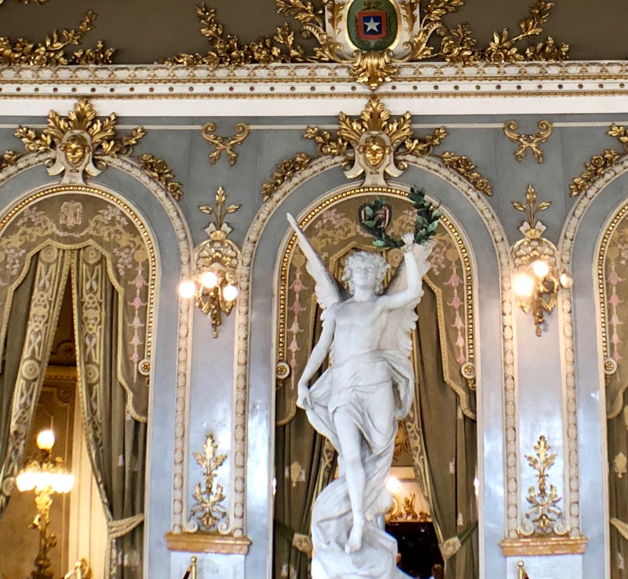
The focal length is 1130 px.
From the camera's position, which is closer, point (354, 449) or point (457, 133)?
point (354, 449)

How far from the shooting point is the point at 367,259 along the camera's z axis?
346 inches

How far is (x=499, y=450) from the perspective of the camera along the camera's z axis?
11.1 m

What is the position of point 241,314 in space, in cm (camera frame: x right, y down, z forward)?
(-73, 24, 1160)

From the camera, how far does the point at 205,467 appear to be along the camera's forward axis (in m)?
11.3

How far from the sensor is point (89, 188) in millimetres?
12068

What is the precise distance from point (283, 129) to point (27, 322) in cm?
333

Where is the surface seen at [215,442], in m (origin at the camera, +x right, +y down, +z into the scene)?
(-0.95, 1.48, 11.33)

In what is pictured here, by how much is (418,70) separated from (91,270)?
405 centimetres

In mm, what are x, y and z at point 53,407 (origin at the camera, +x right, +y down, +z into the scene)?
(-3692, 1651, 16526)

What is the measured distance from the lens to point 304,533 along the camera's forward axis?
438 inches

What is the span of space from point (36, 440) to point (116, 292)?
516 centimetres

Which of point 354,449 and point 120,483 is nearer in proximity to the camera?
point 354,449

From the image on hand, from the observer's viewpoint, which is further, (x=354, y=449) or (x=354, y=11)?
(x=354, y=11)

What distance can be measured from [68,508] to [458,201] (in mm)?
8058

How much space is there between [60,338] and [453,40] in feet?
25.2

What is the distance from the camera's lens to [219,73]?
12.1 meters

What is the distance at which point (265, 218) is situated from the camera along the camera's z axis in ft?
38.7

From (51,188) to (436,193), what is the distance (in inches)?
161

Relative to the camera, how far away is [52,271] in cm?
1201

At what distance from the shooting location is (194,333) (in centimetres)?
1163
